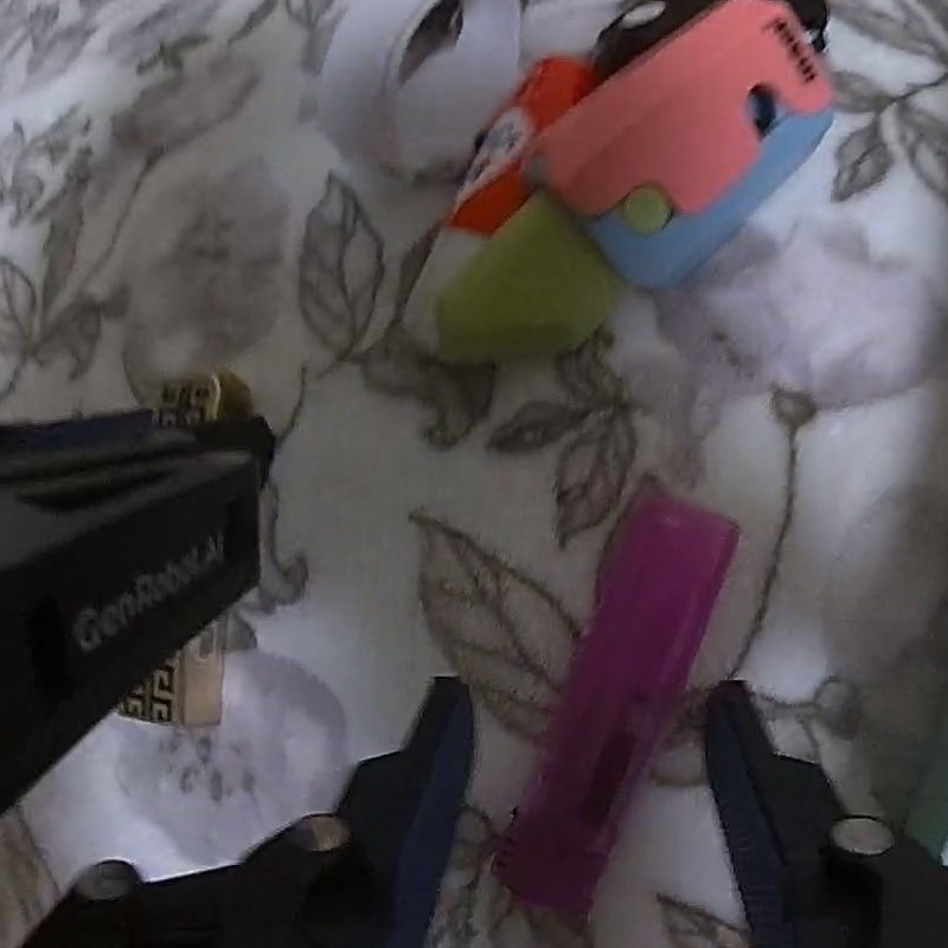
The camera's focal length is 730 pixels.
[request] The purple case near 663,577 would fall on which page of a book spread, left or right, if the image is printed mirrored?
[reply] left
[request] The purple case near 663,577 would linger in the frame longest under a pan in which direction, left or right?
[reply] right
